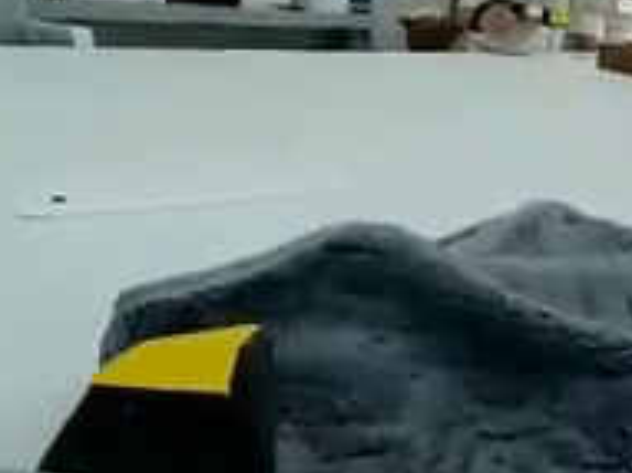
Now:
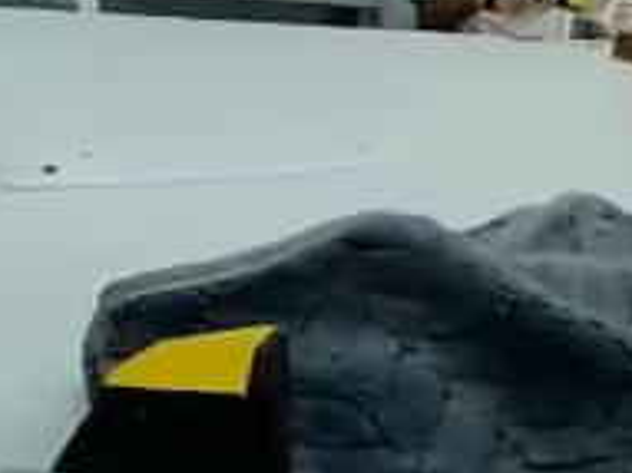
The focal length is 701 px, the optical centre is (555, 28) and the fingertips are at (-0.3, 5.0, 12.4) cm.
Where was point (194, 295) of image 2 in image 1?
[191, 300]
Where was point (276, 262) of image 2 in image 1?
[263, 269]
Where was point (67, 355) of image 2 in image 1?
[82, 361]
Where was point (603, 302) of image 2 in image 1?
[559, 296]
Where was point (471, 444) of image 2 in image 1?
[431, 417]
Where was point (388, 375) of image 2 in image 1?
[361, 363]
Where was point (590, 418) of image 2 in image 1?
[537, 395]
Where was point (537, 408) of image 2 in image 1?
[491, 387]
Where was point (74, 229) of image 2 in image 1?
[82, 252]
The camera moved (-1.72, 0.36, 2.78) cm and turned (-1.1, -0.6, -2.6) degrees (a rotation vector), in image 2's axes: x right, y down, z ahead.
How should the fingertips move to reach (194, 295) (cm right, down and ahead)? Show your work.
Same point in image 1: (191, 300)
Lens distortion: too large to triangulate
Depth ≈ 16.2 cm
Right of the camera ≈ -9.8 cm
Down from the camera ≈ 7.2 cm
From the fingertips = (right, down, depth) - fingertips = (-9.8, 7.2, 16.2) - (-0.3, 5.0, 12.4) = (-9.5, 2.2, 3.8) cm
Between the fingers? no
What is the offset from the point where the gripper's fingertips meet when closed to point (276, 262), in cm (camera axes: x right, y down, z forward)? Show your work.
Same point in image 1: (263, 269)
Lens distortion: too large to triangulate
Depth ≈ 18.4 cm
Right of the camera ≈ -8.1 cm
Down from the camera ≈ 6.8 cm
From the fingertips = (right, down, depth) - fingertips = (-8.1, 6.8, 18.4) - (-0.3, 5.0, 12.4) = (-7.8, 1.8, 6.0) cm
Between the fingers? no
